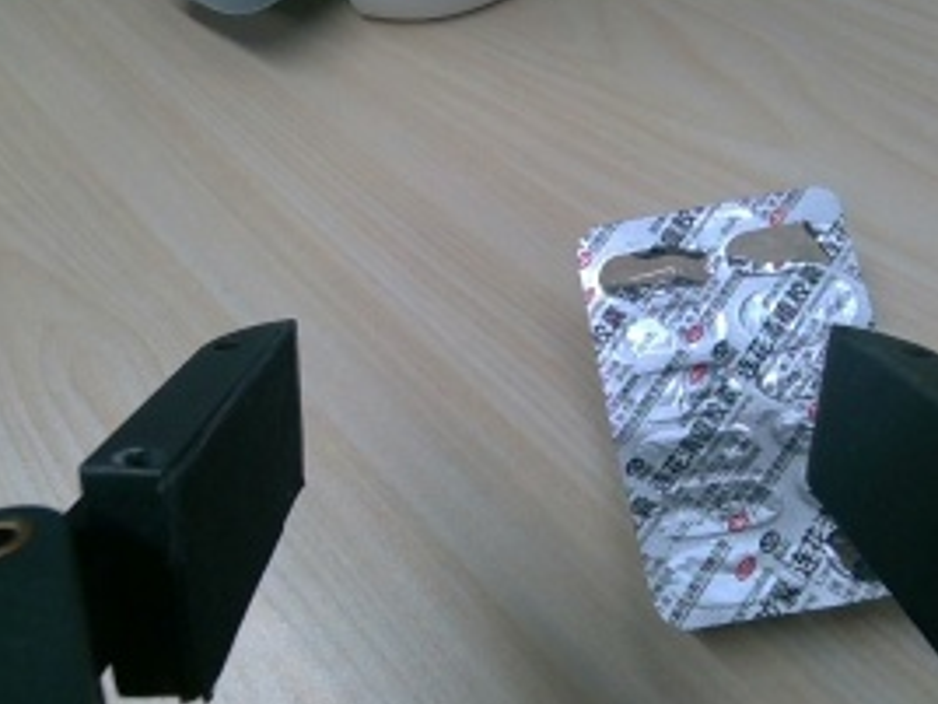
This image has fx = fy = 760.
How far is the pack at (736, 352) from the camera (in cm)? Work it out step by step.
Real size ≈ 8.2 cm
Edge pixels: (709, 208), (787, 614)
Size in pixels = √((787 − 709)² + (614 − 208)²) = 413 px
Distance = focal length × real size / size in pixels = 760 × 8.2 / 413 = 15.1 cm
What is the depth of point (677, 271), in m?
0.162
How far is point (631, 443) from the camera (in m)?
0.152
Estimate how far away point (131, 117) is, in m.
0.240
